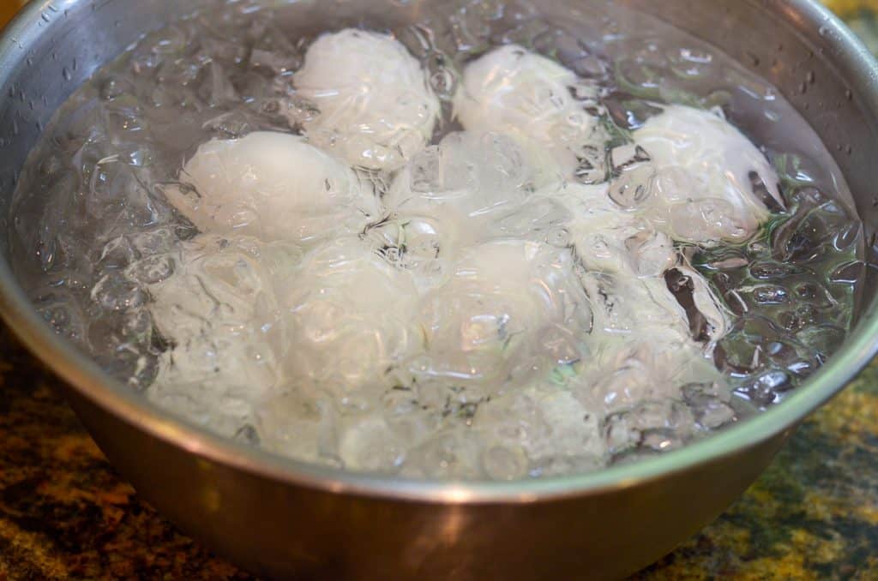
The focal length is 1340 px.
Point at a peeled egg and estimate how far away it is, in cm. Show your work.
Position in the image: (271, 189)
Opposite edges: (170, 188), (375, 202)
Apparent size = √((375 - 170)² + (202 - 188)²) = 205 px
True size ≈ 5.6 cm
Distance = focal length · true size / apparent size = 1340 · 5.6 / 205 = 36.6 cm
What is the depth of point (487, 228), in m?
0.371
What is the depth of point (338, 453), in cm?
31.1
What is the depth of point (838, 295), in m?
0.368
